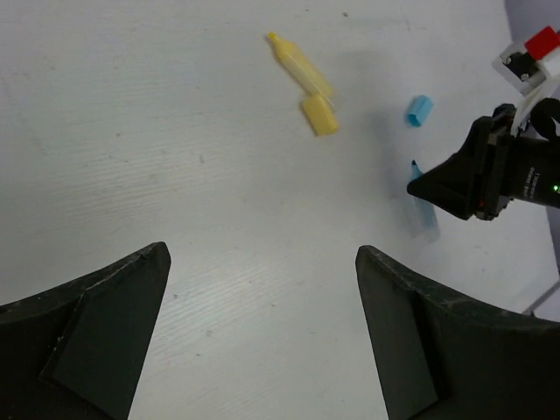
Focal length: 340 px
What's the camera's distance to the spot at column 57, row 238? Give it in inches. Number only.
9.7
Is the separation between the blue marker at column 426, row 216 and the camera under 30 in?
yes
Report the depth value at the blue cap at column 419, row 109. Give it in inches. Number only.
17.0
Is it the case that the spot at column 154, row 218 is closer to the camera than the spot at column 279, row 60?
yes
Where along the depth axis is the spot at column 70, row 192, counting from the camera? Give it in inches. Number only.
9.9
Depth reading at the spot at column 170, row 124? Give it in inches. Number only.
11.4
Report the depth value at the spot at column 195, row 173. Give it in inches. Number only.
11.8
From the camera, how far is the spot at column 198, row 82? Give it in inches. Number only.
12.0
